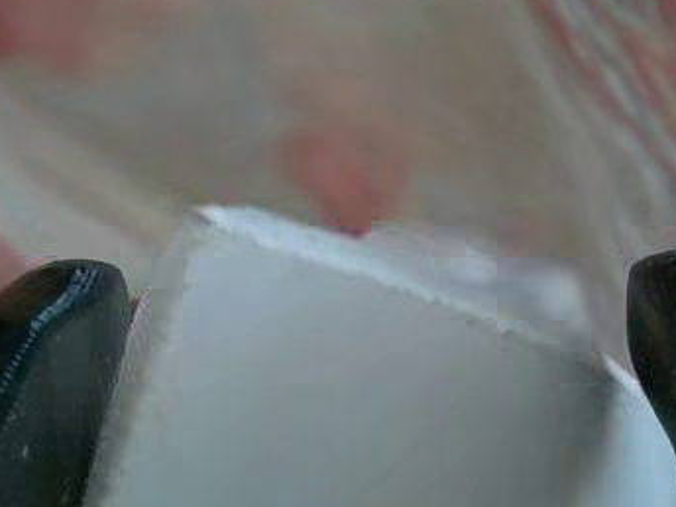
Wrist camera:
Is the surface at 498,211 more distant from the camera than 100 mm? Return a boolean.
true

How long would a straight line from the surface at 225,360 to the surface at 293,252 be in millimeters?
around 16 mm

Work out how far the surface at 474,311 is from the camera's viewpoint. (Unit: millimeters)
around 97 mm

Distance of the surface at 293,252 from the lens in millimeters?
around 95 mm

